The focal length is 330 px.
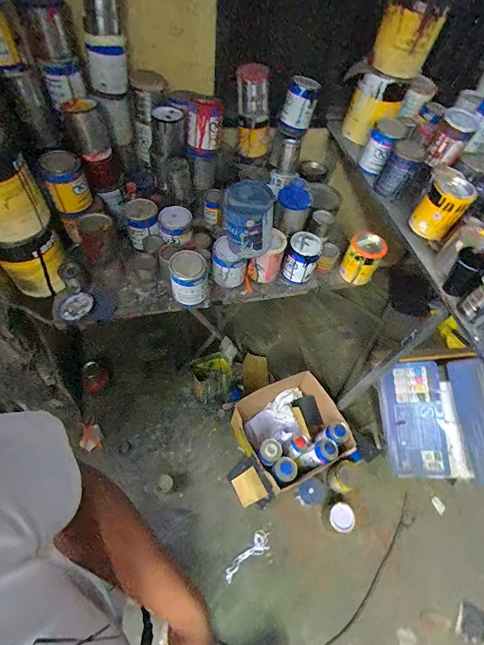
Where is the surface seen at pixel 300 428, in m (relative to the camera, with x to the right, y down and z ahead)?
(0.269, 0.487, 1.521)

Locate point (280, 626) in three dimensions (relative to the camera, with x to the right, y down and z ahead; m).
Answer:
(0.139, 1.095, 1.196)

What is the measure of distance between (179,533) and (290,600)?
0.478 metres

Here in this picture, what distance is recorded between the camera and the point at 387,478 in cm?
138.1

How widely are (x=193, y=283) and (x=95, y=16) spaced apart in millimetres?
735

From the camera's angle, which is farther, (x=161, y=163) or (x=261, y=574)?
(x=261, y=574)

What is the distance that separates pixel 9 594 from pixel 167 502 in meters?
1.301

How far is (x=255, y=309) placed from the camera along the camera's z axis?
1917 mm

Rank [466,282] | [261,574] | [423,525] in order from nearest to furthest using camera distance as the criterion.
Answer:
[466,282]
[261,574]
[423,525]

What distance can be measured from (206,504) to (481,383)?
46.53 inches

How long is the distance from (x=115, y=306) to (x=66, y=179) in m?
0.361

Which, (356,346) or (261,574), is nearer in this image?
(261,574)

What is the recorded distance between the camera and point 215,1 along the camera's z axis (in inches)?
39.15

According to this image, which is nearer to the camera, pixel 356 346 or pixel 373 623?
pixel 373 623

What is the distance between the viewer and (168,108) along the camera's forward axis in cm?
102.2

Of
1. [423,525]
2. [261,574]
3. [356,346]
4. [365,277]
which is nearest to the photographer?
[365,277]

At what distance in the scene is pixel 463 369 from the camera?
50.07 inches

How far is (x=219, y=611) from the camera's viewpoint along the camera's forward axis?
1179mm

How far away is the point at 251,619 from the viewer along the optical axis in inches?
46.85

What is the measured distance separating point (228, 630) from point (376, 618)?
1.771 feet

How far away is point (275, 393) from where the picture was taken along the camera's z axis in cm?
153.9

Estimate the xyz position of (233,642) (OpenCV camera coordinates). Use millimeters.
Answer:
(-28, 1098, 1139)

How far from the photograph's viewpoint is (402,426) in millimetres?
1345
